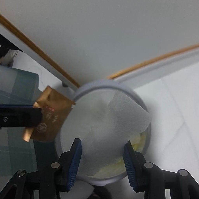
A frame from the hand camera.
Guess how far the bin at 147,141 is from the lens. 18.7 centimeters.
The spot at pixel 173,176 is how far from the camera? 5.9 centimeters.
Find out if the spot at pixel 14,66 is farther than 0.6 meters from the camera Yes.
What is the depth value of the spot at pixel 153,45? 26.8 centimeters.
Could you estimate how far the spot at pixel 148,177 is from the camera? 6.0 centimeters.
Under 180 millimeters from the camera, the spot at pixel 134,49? No.
